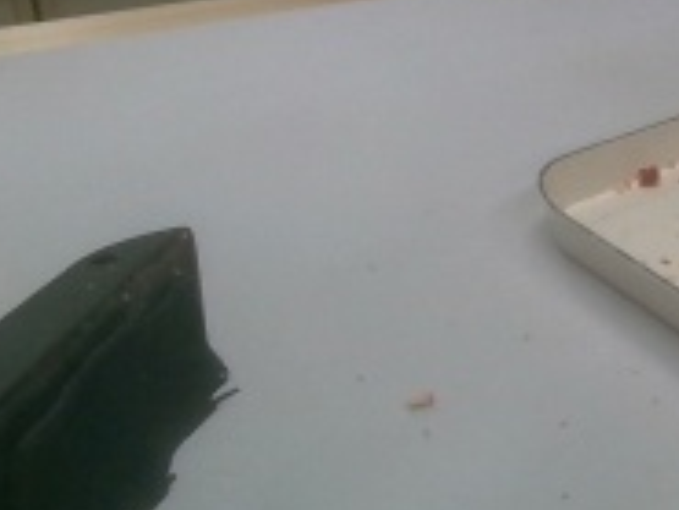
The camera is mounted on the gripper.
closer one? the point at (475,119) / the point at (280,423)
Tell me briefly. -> The point at (280,423) is closest.
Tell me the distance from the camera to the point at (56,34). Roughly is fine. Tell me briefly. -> The depth is 0.47 metres.
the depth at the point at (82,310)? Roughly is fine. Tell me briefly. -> About 0.07 metres from the camera.
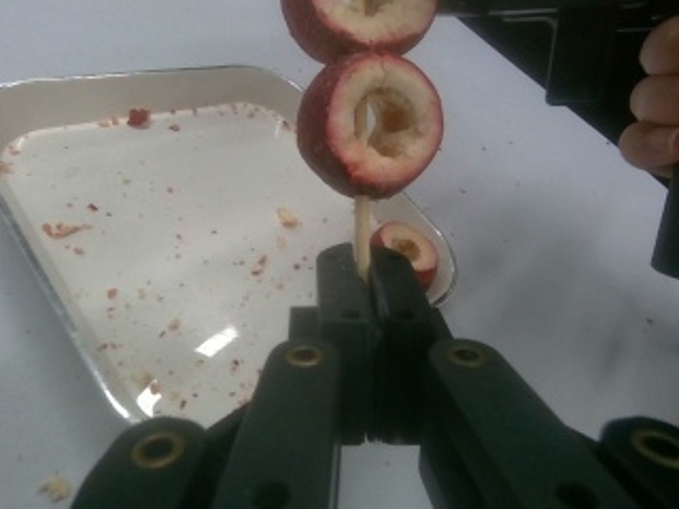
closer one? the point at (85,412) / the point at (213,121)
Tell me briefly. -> The point at (85,412) is closest.
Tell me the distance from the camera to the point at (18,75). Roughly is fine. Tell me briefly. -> The depth is 0.18 metres.
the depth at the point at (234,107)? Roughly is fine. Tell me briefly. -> About 0.23 metres from the camera.
